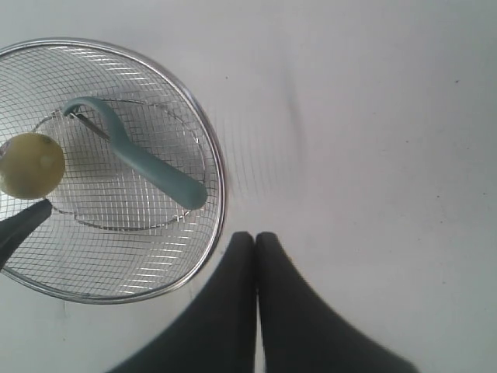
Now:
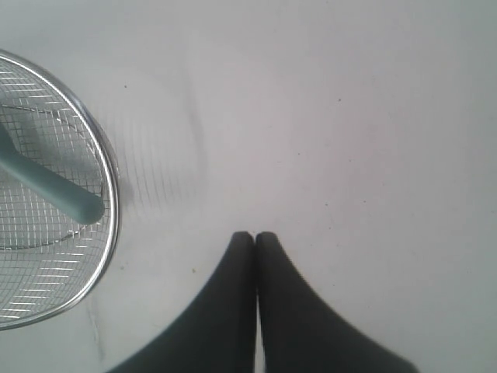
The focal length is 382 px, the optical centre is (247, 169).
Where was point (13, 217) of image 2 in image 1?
[125, 201]
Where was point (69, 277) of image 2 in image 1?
[176, 258]
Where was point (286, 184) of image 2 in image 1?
[393, 172]
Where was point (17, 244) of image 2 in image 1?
[129, 226]
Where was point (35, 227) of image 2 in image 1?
[144, 211]
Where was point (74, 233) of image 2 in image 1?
[178, 217]
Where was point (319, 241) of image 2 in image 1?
[429, 233]
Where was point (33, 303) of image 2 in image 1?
[145, 280]
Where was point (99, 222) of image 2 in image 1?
[202, 208]
